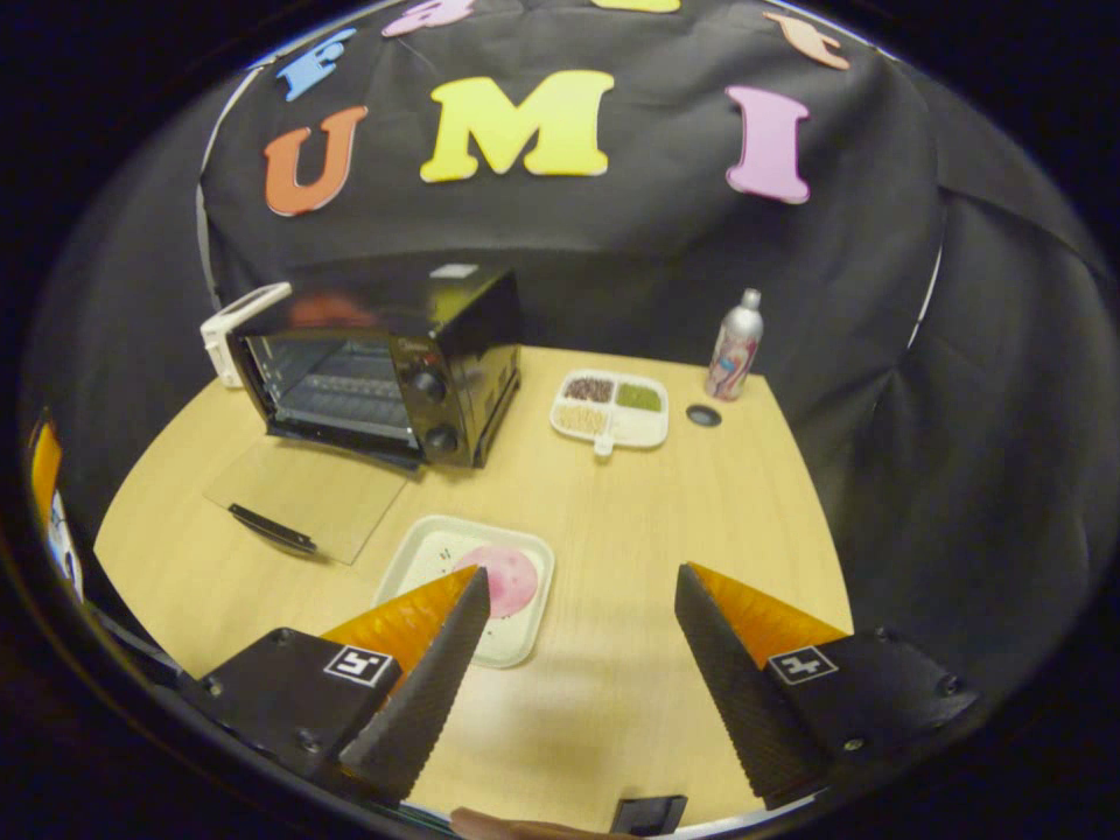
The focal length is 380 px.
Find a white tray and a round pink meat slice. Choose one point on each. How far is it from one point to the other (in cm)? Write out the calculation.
White tray: at (635, 427), depth ≈ 48.3 cm
Round pink meat slice: at (510, 567), depth ≈ 31.6 cm
Offset in the image plane ≈ 19.7 cm
Depth offset = 48.3 − 31.6 = 16.7 cm
Distance = √(offset in the image plane² + depth offset²) = √(19.7² + 16.7²) = 25.8 cm
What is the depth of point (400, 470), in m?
0.420
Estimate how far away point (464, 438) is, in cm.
37.5
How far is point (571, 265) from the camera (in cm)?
61.5
